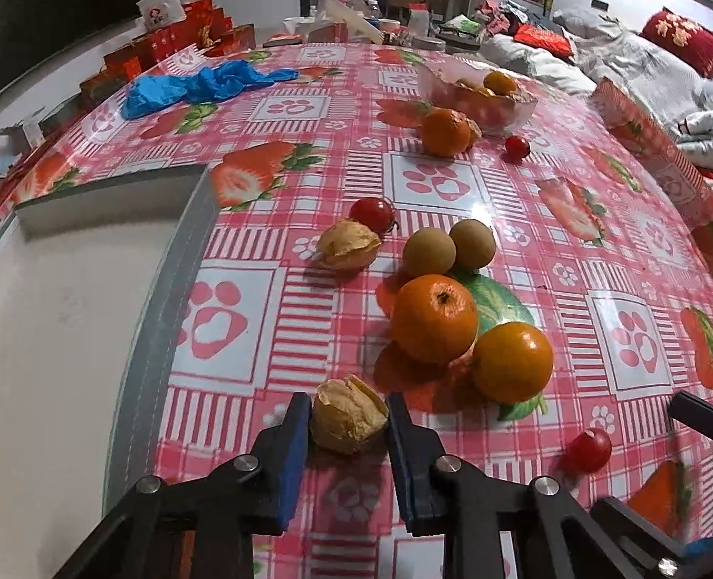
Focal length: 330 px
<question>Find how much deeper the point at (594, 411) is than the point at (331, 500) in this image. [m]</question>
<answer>~0.022 m.</answer>
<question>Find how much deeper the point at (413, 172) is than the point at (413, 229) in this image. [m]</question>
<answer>~0.036 m.</answer>
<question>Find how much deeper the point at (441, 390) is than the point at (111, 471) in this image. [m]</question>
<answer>~0.060 m.</answer>
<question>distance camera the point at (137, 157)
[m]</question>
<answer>~0.242 m.</answer>
